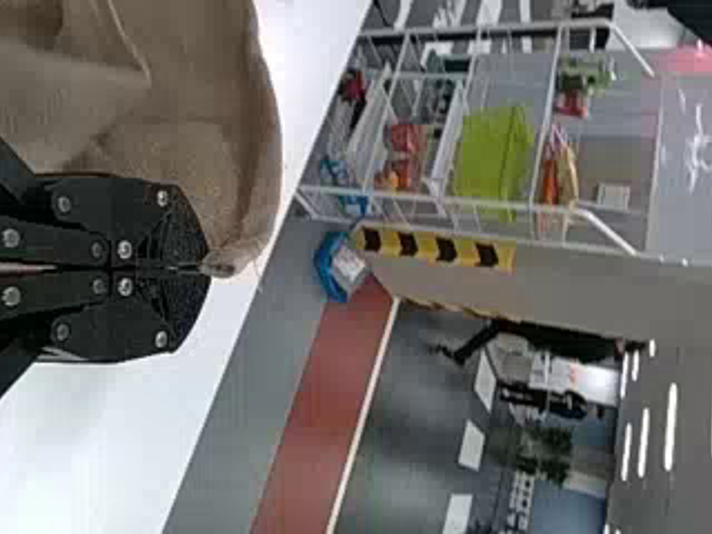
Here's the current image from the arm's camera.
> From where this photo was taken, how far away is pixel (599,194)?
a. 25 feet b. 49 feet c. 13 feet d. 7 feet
d
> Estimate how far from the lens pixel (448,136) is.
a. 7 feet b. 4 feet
a
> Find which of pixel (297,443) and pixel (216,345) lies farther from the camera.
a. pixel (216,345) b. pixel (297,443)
b
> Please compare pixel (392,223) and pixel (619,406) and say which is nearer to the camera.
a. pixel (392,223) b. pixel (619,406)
a
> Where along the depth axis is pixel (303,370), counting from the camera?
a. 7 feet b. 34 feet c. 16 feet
a
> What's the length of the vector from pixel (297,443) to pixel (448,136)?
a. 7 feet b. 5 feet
b
